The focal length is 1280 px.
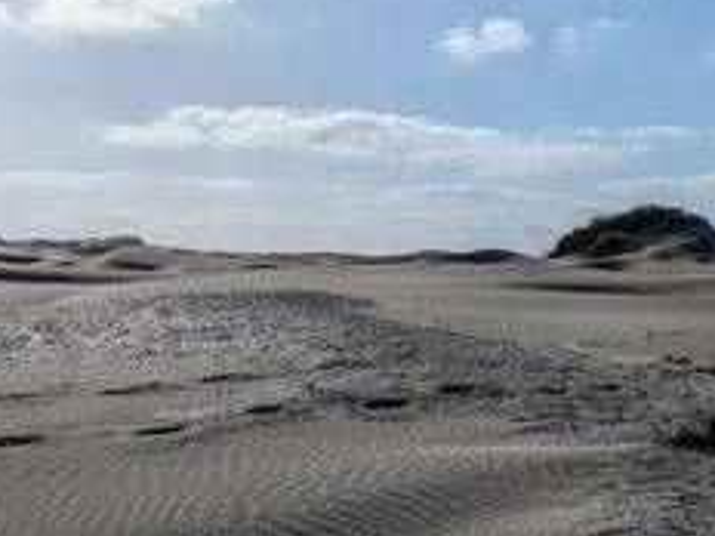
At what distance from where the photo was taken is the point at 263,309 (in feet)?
56.1

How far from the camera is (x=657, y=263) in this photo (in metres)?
39.0

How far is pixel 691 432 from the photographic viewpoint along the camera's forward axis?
33.1ft

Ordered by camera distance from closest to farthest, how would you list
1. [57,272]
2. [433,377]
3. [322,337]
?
[433,377], [322,337], [57,272]

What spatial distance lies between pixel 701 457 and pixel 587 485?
1.24 meters

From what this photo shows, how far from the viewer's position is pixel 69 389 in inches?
489

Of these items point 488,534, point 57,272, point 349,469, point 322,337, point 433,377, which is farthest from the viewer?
point 57,272

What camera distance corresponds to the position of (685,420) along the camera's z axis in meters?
10.7

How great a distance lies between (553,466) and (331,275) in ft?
71.9

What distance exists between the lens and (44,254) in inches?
1821

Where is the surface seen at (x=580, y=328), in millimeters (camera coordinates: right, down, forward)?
(3723, 1004, 20917)

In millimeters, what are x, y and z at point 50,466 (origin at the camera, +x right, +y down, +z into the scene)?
(-2203, 1446, 9549)

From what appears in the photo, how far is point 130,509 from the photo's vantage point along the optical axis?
334 inches

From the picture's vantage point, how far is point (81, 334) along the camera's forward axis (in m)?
15.7

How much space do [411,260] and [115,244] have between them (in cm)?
1924

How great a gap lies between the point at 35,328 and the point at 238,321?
97.5 inches

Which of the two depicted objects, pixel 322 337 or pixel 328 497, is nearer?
pixel 328 497

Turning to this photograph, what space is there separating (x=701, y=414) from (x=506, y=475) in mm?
3282

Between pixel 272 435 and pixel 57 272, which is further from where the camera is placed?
pixel 57 272

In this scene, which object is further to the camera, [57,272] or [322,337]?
[57,272]

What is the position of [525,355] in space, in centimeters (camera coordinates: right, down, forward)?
(198, 103, 1483)

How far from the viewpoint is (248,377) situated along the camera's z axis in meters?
12.6

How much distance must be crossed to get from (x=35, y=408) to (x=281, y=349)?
3.30 meters
